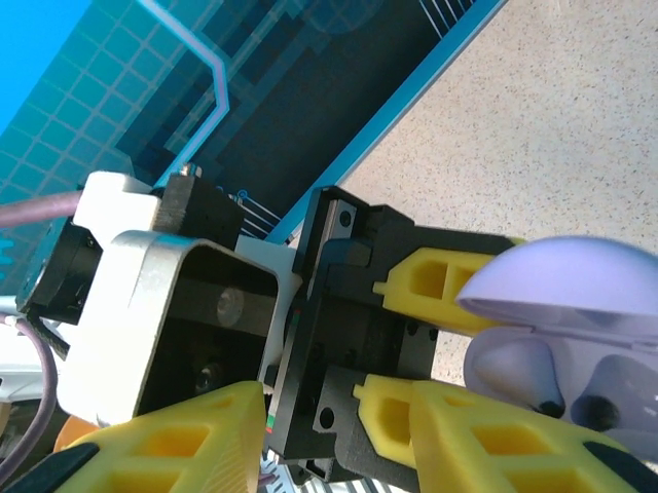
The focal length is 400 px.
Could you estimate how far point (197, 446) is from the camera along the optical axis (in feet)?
0.235

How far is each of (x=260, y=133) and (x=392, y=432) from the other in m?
0.615

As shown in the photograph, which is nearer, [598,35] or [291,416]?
[291,416]

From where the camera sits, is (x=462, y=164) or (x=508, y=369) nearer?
(x=508, y=369)

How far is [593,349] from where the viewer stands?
8.0 cm

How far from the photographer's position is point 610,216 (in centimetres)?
40.6

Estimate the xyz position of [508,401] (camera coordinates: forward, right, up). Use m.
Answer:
(0.091, 0.040, -0.034)

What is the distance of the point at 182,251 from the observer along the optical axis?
79 millimetres

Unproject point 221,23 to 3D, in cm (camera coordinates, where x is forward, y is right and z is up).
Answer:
(54.3, -14.8, 31.0)

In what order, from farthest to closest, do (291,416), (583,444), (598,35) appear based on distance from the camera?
(598,35) > (291,416) > (583,444)

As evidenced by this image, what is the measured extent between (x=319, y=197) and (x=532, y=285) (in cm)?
8.5

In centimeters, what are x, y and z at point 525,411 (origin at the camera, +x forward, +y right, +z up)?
(7.2, 3.5, -2.9)

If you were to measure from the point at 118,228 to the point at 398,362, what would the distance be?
10.1 cm

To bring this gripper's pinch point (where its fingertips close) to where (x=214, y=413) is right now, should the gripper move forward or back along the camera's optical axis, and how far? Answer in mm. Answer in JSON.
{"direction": "back", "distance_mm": 19}

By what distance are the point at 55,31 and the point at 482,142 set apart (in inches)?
21.69

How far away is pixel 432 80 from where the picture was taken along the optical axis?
65.8cm

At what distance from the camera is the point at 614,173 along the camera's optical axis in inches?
16.58

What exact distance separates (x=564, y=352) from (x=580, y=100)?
511 millimetres

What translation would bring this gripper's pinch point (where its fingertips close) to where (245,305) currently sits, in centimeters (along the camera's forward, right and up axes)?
(0.9, -2.3, 2.1)

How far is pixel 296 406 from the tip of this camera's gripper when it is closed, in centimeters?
3.2

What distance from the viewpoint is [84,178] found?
1.909 ft

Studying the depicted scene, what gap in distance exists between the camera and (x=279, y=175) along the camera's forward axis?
71.5cm

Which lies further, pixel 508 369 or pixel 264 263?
pixel 264 263

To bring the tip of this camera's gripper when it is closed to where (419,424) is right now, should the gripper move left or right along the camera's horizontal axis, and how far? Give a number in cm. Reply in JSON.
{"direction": "right", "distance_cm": 1.7}

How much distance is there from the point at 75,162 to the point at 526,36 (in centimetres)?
66.8

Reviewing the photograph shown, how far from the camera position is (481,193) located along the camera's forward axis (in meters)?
0.511

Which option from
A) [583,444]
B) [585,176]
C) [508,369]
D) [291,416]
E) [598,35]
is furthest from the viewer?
[598,35]
